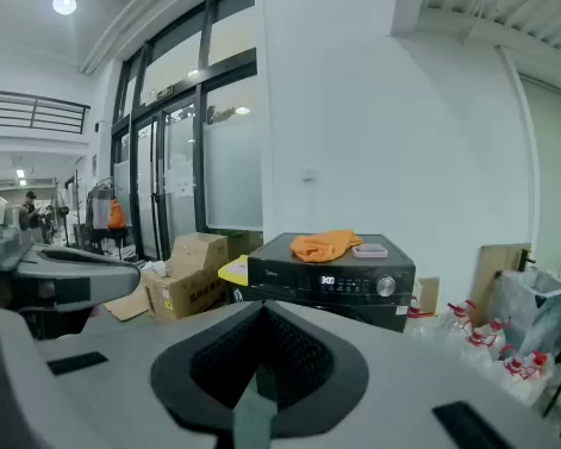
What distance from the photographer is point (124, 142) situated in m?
2.569

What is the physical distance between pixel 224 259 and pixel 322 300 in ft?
4.501

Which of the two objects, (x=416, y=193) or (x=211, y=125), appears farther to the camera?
(x=211, y=125)

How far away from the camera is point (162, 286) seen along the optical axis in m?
1.206

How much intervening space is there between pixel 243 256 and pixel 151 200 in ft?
6.227

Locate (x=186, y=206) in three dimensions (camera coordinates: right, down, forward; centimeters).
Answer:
(-124.2, -22.9, 218.7)

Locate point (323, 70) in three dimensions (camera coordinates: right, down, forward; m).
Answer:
(0.364, -1.200, 1.137)

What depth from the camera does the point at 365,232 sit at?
49.89 inches

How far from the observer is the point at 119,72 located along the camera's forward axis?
2275mm

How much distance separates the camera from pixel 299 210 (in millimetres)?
1400

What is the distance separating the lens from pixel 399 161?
3.641 ft

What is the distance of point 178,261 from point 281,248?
1.325 m

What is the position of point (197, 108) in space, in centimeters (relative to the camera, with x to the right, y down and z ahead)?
(-102.9, -145.2, 186.3)

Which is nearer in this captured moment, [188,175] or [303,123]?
[303,123]

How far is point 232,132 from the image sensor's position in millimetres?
1826

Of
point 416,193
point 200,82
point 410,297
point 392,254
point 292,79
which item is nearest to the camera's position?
point 410,297

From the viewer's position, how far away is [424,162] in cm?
105.1

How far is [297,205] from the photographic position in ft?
4.601

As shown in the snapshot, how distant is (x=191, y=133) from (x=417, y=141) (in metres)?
2.412

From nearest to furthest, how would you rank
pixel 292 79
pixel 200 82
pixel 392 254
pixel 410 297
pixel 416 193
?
pixel 410 297 < pixel 392 254 < pixel 416 193 < pixel 292 79 < pixel 200 82

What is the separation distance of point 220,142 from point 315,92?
1.199 meters

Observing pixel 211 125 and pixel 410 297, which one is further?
pixel 211 125

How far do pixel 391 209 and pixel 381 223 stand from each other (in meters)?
0.121
